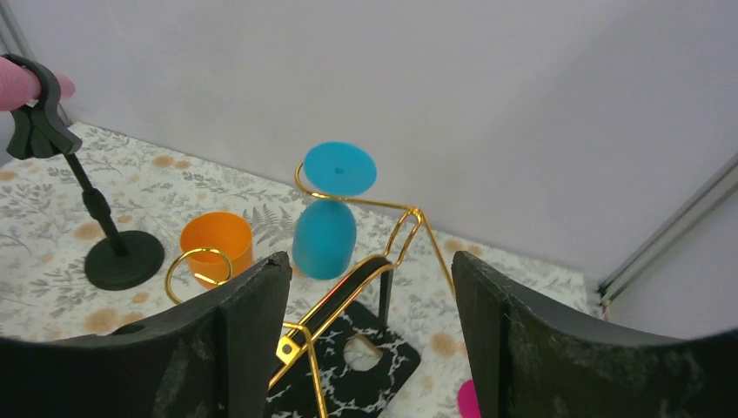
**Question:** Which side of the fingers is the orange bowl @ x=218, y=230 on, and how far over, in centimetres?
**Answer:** 19.9 cm to the left

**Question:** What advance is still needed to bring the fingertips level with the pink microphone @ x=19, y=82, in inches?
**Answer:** 8.3 in

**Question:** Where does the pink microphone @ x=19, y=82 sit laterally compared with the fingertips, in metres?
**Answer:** 0.303 m to the left

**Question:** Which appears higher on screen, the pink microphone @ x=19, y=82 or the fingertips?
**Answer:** the pink microphone @ x=19, y=82

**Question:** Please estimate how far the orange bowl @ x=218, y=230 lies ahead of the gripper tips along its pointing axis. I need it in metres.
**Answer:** 0.214 m

